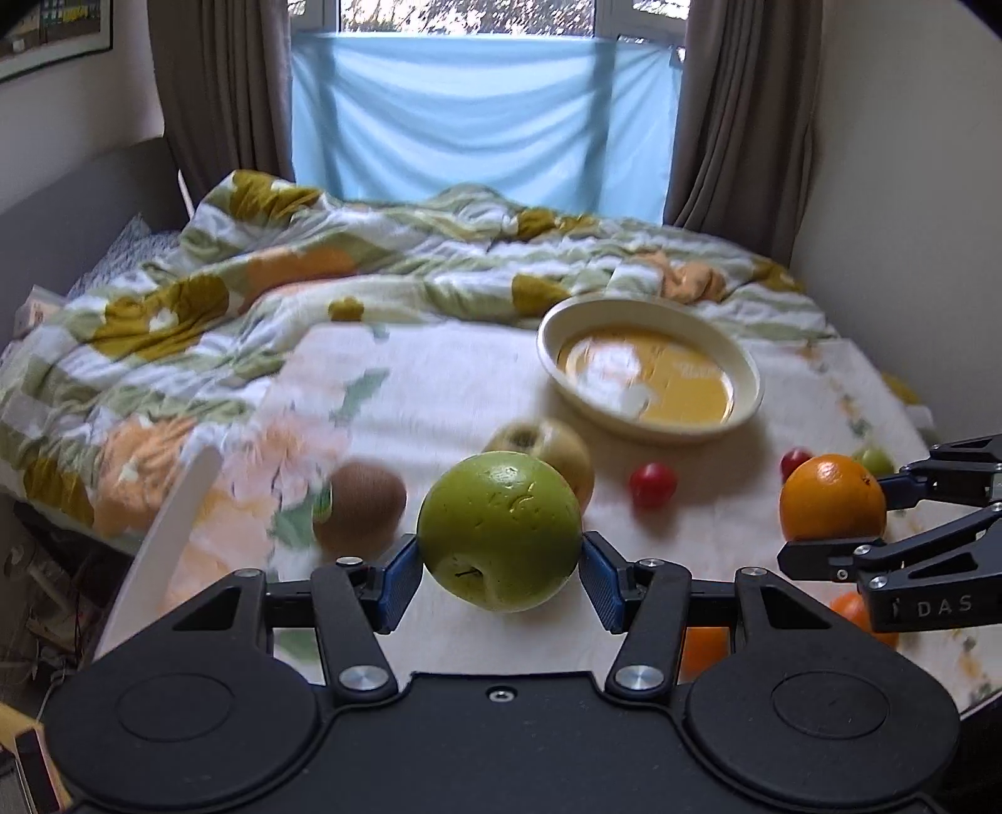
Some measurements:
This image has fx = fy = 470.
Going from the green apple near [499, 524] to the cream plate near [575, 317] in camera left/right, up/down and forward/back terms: 0.069 m right, 0.134 m up and 0.296 m forward.
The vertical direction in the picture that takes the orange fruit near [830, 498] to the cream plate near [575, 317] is up.
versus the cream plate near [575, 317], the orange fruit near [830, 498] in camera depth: closer
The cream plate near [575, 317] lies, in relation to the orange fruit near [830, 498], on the left side of it in the image.
